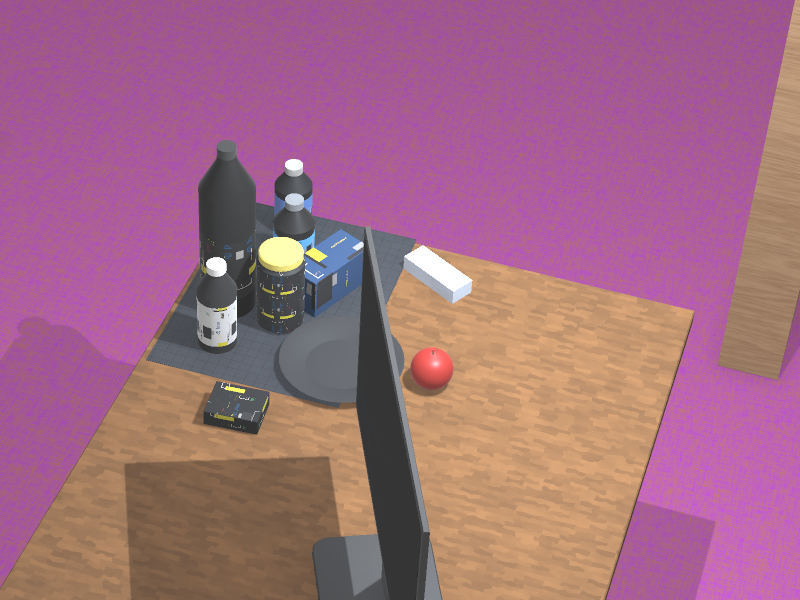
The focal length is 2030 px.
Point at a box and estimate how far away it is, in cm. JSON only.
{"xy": [236, 407], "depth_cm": 302.7}
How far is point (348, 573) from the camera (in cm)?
282.0
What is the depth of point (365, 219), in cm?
472.1
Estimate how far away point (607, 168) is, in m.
4.910
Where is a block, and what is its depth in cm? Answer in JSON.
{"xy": [437, 274], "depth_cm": 327.6}
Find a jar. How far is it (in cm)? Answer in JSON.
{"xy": [280, 285], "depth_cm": 311.7}
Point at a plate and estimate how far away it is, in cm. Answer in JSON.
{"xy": [326, 358], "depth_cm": 314.9}
